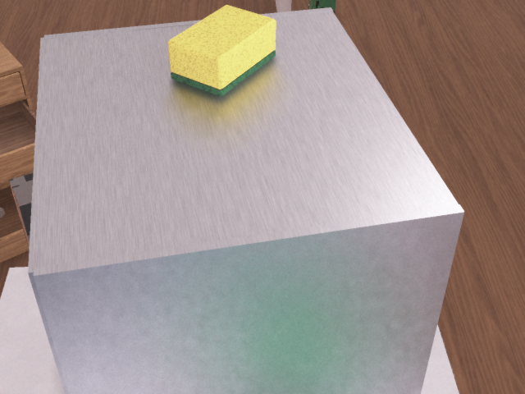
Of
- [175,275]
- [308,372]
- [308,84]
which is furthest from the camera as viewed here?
[308,84]

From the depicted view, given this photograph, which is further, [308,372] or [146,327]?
[308,372]

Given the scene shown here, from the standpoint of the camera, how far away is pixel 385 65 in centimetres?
331.3

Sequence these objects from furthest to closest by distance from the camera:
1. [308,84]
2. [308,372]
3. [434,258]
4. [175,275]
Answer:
[308,84]
[308,372]
[434,258]
[175,275]

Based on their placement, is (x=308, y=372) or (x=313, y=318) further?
(x=308, y=372)

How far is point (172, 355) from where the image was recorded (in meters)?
0.519

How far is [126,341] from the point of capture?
1.636ft

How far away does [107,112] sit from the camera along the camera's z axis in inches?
22.99

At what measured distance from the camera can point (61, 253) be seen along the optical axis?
1.502ft

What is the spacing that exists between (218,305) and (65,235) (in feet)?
0.375

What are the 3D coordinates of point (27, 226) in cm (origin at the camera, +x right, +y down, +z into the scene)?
(-27.6, 3.4, 83.7)

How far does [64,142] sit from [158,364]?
18.5cm

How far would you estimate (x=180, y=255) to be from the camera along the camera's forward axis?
457mm

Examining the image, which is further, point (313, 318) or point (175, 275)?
point (313, 318)

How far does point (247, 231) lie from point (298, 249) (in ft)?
0.120

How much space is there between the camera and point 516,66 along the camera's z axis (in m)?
3.305

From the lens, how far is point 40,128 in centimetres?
56.6

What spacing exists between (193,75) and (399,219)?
0.228 m

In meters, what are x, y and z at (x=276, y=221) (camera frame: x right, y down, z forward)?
(0.010, 0.016, 0.481)

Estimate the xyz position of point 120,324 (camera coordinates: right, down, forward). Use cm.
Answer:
(-9.7, 8.7, 48.6)

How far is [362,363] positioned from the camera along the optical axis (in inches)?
22.67

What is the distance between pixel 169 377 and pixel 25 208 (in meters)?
0.373

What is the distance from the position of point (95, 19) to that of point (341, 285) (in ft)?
11.298
